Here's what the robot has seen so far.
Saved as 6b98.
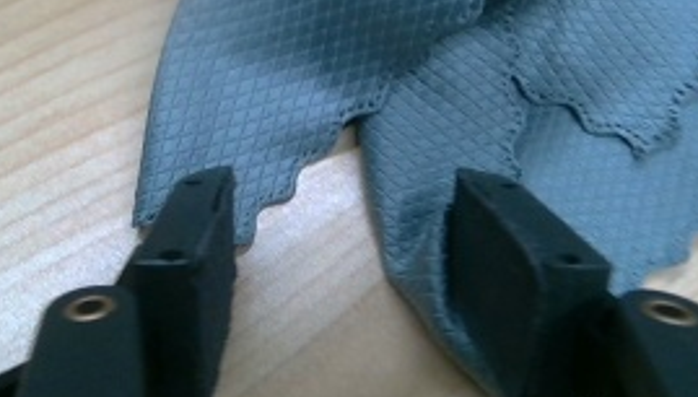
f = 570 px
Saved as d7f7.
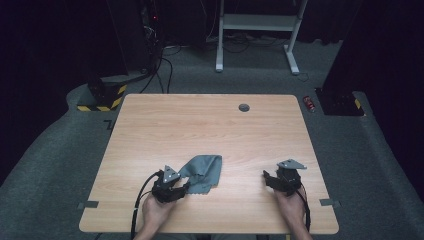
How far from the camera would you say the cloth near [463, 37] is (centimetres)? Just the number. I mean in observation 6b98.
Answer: 11.0
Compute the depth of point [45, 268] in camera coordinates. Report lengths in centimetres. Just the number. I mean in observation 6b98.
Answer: 10.4
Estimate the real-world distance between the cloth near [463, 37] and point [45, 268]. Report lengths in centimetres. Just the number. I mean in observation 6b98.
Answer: 9.2
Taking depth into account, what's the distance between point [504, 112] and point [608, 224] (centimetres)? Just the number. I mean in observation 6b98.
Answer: 2.7
